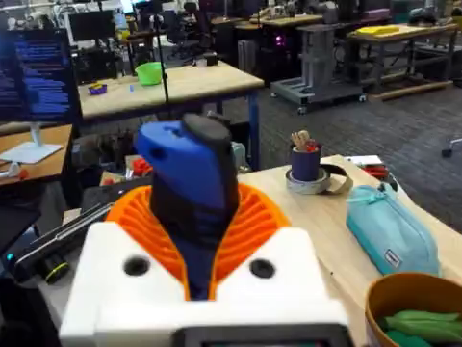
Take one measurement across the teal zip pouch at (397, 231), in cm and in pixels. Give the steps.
Physical size ~ 10.3 cm
Endpoints: (366, 254), (417, 218)
Size in the image = sqrt((417 - 366)**2 + (254 - 218)**2) = 62 px
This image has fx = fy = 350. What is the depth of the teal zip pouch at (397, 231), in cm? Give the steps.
Distance = focal length * physical size / size in the image = 350 * 10.3 / 62 = 58.1 cm
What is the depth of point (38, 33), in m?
1.125
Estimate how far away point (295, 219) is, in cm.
75.4
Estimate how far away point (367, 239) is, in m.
0.630
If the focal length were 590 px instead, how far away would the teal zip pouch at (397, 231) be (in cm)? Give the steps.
Distance = focal length * physical size / size in the image = 590 * 10.3 / 62 = 98.0 cm
